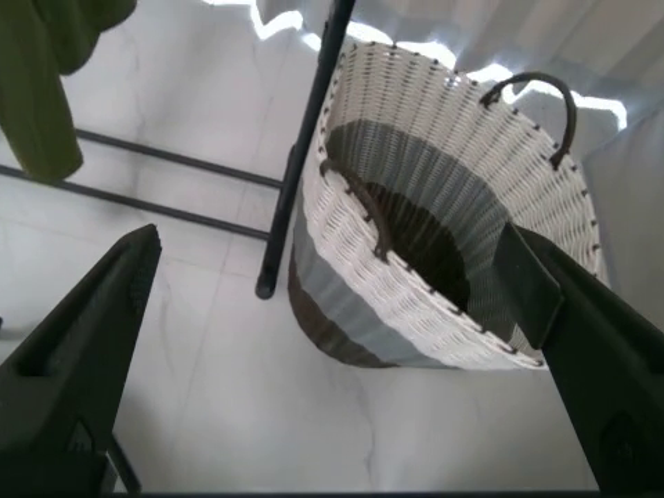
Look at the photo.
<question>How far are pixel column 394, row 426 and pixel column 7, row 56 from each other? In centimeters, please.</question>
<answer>85.3 cm</answer>
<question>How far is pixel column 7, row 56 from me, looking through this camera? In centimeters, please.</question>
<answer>45.9 cm</answer>
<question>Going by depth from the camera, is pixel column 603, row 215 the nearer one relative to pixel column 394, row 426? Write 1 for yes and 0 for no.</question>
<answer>0</answer>
